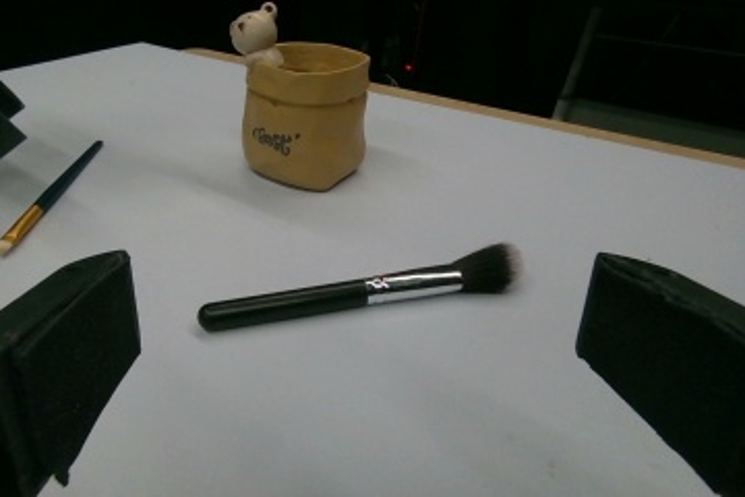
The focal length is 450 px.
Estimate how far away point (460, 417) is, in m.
0.161
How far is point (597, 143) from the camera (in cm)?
36.7
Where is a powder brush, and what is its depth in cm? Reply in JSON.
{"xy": [365, 286], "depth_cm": 20.2}
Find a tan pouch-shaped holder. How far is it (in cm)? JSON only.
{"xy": [307, 114], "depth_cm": 26.6}
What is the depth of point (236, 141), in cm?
36.6
